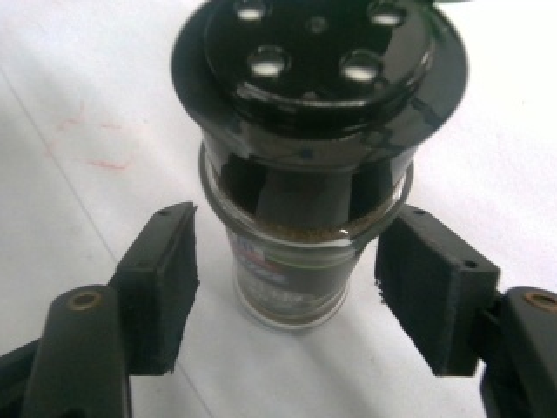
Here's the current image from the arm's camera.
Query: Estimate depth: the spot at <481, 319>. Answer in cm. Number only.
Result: 6.9
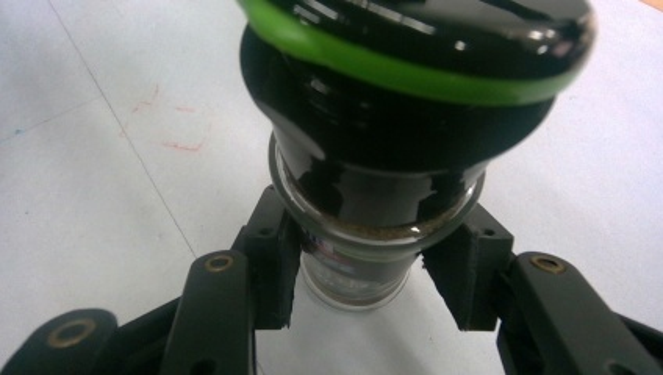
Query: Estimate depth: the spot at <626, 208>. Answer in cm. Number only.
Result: 14.6
